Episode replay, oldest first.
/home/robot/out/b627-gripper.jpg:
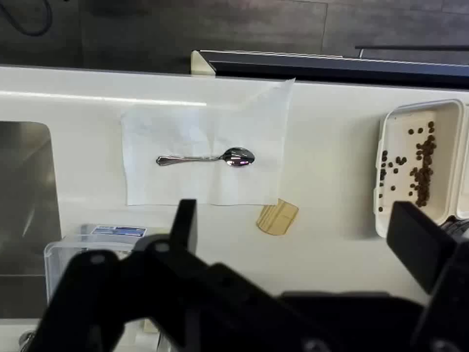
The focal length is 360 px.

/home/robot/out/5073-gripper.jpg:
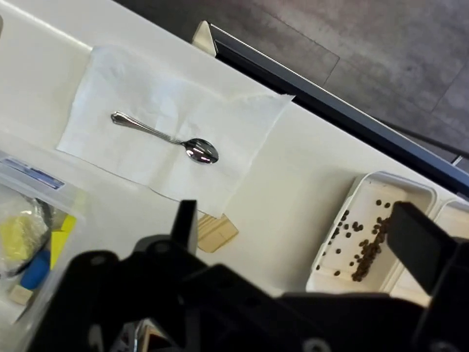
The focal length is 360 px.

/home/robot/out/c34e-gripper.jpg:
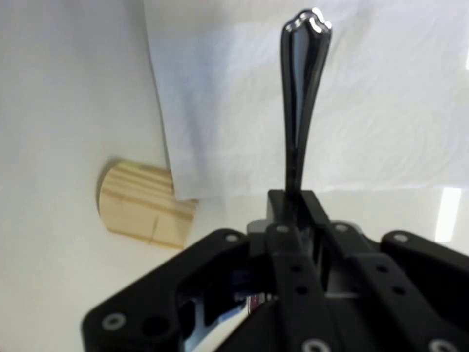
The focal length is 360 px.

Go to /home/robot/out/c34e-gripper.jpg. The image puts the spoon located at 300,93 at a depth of one hundred forty-four millimetres.
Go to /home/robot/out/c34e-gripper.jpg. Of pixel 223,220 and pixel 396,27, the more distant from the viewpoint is pixel 223,220.
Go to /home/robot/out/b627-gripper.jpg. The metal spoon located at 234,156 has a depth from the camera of six hundred twenty-six millimetres.
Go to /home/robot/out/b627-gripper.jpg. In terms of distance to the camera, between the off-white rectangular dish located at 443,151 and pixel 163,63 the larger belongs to pixel 163,63.
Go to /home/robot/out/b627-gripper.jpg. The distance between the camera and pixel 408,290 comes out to seven hundred seventy-one millimetres.
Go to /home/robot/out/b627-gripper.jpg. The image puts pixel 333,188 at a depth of six hundred seventy-four millimetres.
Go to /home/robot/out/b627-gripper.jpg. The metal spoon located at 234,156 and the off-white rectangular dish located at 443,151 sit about three hundred seventy millimetres from each other.
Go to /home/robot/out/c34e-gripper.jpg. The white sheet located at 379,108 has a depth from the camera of two hundred nineteen millimetres.
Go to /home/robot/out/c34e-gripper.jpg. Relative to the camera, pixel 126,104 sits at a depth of two hundred twenty-six millimetres.
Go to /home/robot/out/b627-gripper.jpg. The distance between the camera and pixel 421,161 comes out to six hundred sixty-five millimetres.
